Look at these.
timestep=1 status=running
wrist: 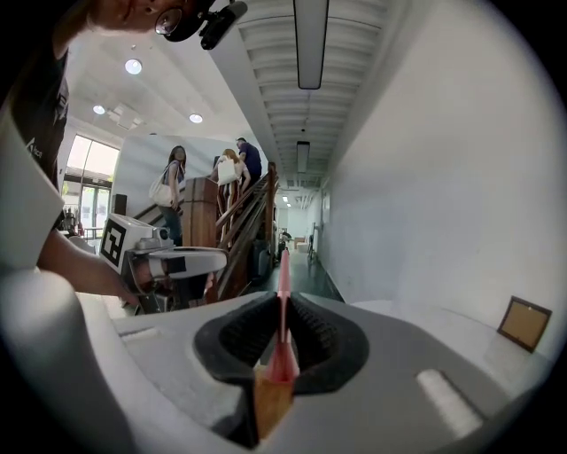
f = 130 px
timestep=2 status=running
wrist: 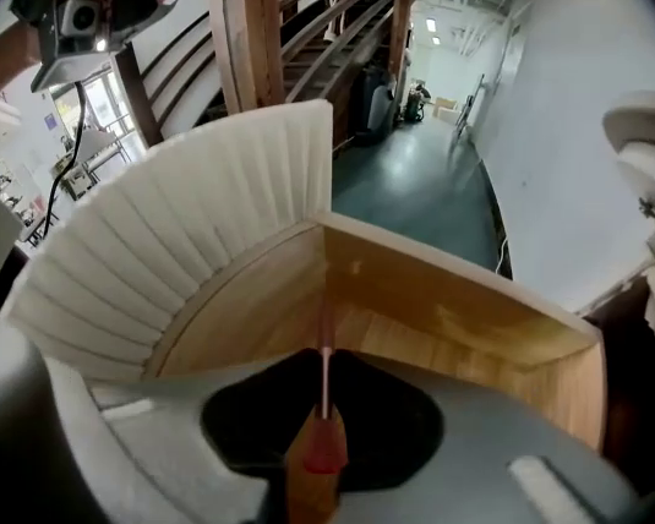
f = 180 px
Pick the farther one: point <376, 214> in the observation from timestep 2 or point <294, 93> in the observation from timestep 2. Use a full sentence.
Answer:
Between point <376, 214> in the observation from timestep 2 and point <294, 93> in the observation from timestep 2, the more distant from the lens is point <376, 214> in the observation from timestep 2.
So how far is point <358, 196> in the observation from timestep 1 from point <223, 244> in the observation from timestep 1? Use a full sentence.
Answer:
The straight-line distance between point <358, 196> in the observation from timestep 1 and point <223, 244> in the observation from timestep 1 is 61.1 inches.
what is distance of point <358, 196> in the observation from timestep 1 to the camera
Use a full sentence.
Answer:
The z-distance from the camera to point <358, 196> in the observation from timestep 1 is 57.4 inches.
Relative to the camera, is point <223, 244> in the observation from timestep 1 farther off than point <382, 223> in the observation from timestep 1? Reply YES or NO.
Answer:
YES
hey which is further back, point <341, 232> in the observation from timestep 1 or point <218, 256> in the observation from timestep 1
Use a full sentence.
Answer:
In terms of distance to the camera, between point <341, 232> in the observation from timestep 1 and point <218, 256> in the observation from timestep 1 the larger belongs to point <341, 232> in the observation from timestep 1.
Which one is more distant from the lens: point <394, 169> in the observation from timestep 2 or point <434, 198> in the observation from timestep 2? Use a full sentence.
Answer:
Ranking point <394, 169> in the observation from timestep 2 and point <434, 198> in the observation from timestep 2 by depth, the farther comes out as point <394, 169> in the observation from timestep 2.
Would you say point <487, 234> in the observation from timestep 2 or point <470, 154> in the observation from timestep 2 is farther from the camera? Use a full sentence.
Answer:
Seen from the camera, of point <487, 234> in the observation from timestep 2 and point <470, 154> in the observation from timestep 2 the further one is point <470, 154> in the observation from timestep 2.
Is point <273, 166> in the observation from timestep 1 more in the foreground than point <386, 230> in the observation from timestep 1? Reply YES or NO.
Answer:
NO
